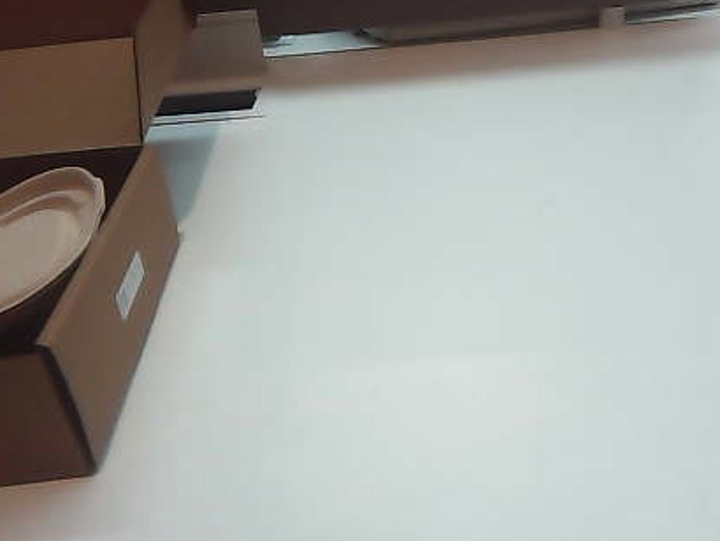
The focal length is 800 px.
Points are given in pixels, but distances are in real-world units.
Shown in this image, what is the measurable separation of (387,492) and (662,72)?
477 mm

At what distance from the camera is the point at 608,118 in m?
0.56

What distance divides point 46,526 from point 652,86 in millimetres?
512

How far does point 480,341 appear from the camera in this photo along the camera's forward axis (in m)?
0.36

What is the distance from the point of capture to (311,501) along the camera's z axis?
29.1cm

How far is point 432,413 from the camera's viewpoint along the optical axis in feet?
1.05

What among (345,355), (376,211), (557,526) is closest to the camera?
(557,526)

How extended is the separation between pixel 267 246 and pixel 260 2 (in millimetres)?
355

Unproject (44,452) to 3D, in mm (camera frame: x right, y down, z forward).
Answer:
(-116, 68, 310)

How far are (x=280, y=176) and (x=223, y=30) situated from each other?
24.6cm

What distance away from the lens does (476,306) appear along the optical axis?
1.255ft

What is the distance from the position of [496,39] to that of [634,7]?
0.440ft

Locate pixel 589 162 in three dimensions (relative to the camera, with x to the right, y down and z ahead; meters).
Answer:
(0.147, -0.070, 0.504)

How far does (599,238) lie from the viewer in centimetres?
42.3

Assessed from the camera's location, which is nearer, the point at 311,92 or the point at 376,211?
the point at 376,211

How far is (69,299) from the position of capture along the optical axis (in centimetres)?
31.4

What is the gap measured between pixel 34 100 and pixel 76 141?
0.08 m

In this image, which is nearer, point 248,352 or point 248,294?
point 248,352

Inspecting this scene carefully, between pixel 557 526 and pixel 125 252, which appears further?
pixel 125 252

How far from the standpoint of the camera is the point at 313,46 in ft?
2.60

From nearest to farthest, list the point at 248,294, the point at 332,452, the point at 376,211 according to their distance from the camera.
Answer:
the point at 332,452 → the point at 248,294 → the point at 376,211

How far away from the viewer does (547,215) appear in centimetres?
45.1

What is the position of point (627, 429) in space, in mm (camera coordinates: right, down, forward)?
(103, 61, 299)
